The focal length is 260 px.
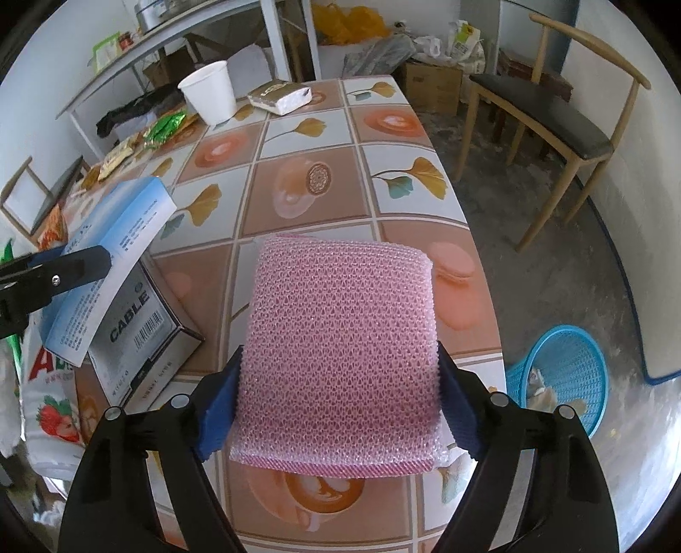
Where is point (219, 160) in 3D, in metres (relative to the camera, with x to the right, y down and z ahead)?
(-0.127, -0.131, 0.243)

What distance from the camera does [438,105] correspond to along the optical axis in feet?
3.425

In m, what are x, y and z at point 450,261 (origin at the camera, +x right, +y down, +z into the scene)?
(0.074, -0.013, 0.160)

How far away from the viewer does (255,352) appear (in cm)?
9.6

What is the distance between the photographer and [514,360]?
0.537 meters

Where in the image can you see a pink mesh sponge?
(341,353)

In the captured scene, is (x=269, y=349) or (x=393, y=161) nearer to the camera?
(x=269, y=349)

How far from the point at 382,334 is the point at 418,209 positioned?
117mm

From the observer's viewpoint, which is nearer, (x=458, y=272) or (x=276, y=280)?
(x=276, y=280)

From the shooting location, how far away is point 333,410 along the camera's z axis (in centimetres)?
8.5

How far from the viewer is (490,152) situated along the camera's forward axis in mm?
903

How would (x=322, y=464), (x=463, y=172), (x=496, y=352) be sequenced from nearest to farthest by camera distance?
(x=322, y=464), (x=496, y=352), (x=463, y=172)

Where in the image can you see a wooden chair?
(553,111)

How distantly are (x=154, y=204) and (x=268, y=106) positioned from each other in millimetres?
225

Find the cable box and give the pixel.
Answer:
(145, 340)

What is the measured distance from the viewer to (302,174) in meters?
0.207

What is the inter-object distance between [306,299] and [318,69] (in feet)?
4.572

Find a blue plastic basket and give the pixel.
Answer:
(566,374)

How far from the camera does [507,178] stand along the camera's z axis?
2.706 feet

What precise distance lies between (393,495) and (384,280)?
105 millimetres

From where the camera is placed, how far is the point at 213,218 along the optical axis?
0.196m
